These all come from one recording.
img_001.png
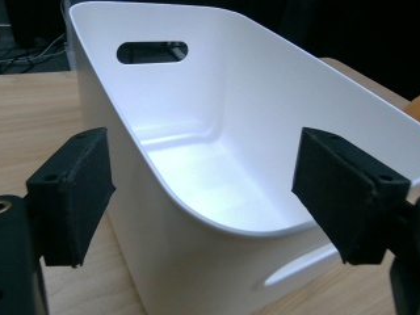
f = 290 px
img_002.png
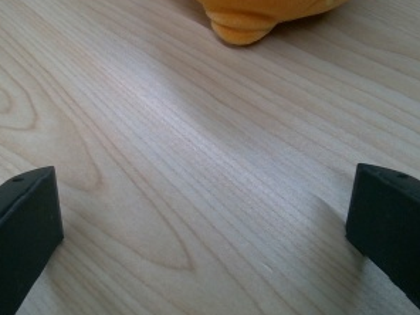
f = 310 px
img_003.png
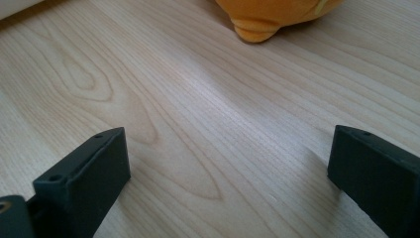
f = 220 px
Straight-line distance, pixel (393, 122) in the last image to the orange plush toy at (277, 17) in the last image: 3.2 in.
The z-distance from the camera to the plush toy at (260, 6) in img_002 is 4.6 in.
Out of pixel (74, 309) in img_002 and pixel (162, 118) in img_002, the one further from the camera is pixel (162, 118) in img_002.
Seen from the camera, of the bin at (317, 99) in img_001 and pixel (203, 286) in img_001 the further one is the bin at (317, 99) in img_001.
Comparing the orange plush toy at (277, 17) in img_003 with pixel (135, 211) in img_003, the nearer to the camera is pixel (135, 211) in img_003.
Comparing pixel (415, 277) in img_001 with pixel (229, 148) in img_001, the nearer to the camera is pixel (415, 277) in img_001.
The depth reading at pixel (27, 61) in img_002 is 4.8 in.
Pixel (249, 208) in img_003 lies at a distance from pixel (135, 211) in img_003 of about 1.9 in.
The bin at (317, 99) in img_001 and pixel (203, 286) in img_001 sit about 7.9 in from each other.
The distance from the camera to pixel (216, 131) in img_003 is 4.2 in.
